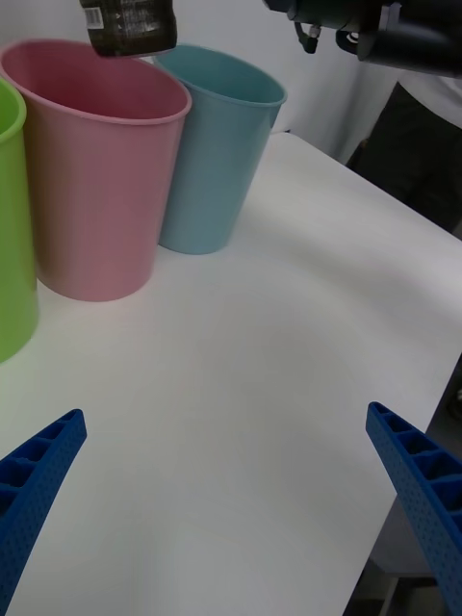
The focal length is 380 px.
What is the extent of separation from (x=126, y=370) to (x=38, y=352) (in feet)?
0.28

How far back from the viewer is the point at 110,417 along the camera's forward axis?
1.114 ft

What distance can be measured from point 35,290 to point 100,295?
7.4 centimetres

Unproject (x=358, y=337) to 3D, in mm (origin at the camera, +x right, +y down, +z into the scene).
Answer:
(178, 38, 522)

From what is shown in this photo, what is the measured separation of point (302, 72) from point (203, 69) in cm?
50.2

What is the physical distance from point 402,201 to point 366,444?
90.3 cm

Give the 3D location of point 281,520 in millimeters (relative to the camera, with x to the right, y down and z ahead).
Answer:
(46, 188, 336)

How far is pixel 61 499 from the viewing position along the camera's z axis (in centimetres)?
28.7

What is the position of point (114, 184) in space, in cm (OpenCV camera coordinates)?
(-9.6, -10.4, 31.2)

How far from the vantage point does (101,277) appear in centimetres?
39.2

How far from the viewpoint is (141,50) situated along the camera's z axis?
0.742ft

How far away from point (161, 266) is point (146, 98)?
0.19 metres

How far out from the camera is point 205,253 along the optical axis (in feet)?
1.74

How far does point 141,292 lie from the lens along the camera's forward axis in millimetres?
450

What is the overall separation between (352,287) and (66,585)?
0.51 m

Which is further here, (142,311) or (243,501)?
(142,311)

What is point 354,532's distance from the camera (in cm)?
35.4

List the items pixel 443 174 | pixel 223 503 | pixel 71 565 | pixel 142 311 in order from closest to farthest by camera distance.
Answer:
1. pixel 71 565
2. pixel 223 503
3. pixel 142 311
4. pixel 443 174

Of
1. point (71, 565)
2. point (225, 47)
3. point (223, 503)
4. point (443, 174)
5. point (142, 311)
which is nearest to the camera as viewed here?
point (71, 565)

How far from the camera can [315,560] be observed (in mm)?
329

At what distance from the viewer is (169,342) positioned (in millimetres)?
415

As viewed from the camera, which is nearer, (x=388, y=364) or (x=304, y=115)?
(x=388, y=364)

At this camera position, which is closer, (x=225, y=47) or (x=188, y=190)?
(x=188, y=190)
